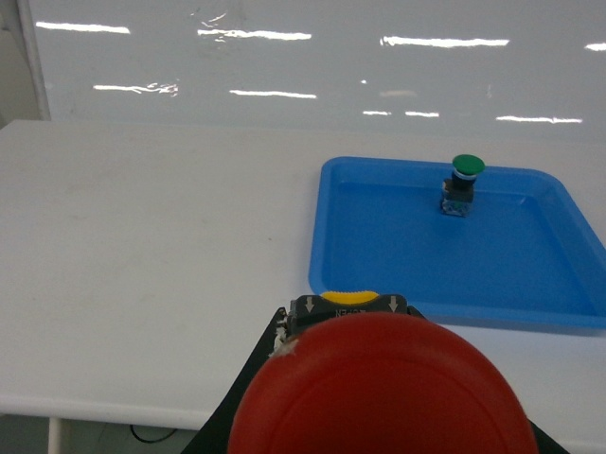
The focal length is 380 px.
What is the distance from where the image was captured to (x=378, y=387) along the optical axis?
0.07 meters

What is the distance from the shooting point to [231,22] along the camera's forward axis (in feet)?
2.01

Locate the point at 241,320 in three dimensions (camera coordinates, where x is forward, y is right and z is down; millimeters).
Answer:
(388, -70, 85)

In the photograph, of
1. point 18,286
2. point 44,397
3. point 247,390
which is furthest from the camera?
point 18,286

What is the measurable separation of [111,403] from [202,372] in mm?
77

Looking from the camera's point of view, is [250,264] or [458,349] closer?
[458,349]

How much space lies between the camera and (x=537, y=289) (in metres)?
0.41

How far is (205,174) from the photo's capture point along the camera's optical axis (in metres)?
0.58

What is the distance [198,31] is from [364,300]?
0.66m

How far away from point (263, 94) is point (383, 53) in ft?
0.68

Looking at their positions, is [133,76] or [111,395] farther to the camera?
[133,76]

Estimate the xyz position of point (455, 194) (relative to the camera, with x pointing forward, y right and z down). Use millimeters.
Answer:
(490, 185, -54)

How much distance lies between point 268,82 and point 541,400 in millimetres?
581

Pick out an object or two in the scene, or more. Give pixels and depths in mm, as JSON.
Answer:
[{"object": "tray", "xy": [379, 247], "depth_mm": 459}, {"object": "red button", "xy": [379, 398], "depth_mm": 65}]

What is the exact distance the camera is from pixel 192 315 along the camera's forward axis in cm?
39.1

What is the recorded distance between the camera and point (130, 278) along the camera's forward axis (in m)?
0.42

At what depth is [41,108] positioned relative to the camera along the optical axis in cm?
69.0

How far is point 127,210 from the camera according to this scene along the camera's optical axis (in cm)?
51.3
